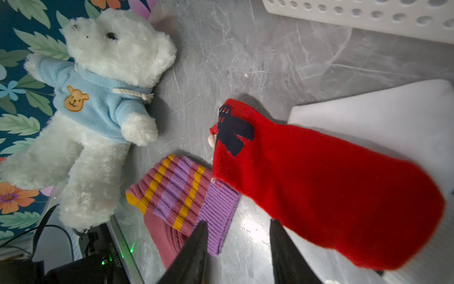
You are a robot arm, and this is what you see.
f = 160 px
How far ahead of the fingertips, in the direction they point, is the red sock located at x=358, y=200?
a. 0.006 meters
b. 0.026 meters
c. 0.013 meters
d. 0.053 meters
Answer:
b. 0.026 meters
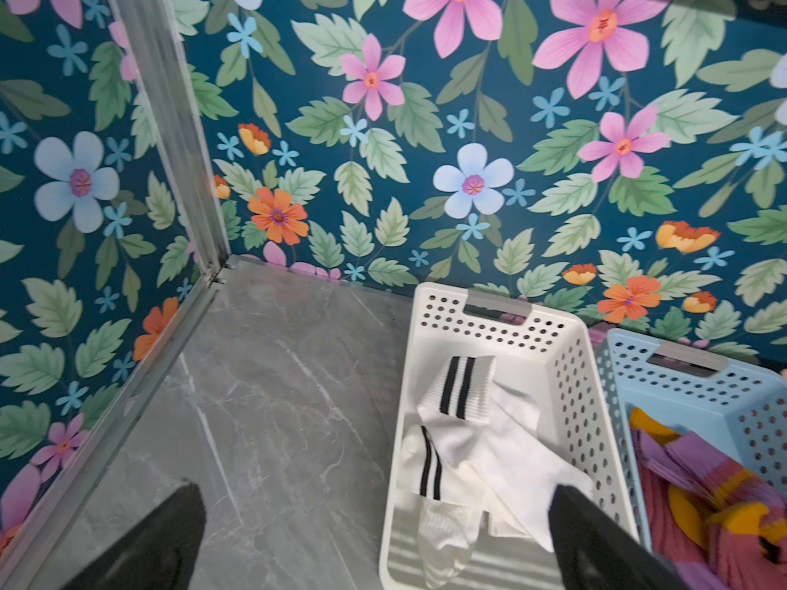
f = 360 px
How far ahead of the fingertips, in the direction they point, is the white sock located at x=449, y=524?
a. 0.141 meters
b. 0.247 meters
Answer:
a. 0.141 meters
